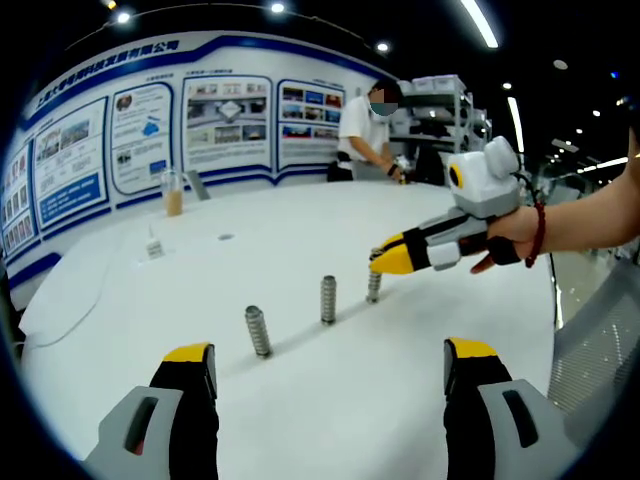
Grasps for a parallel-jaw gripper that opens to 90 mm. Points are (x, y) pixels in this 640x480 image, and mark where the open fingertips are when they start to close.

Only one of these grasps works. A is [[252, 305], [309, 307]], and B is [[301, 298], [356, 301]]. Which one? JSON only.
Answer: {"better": "B", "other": "misses"}

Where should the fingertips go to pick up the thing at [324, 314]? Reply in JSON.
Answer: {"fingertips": [[311, 305], [344, 300]]}

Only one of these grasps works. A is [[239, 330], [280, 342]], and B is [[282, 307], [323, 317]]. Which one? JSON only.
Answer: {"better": "A", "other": "misses"}

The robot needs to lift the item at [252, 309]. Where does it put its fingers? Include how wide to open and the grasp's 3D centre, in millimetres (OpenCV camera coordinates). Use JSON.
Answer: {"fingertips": [[245, 328], [273, 343]], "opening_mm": 33, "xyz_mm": [-58, 79, 169]}

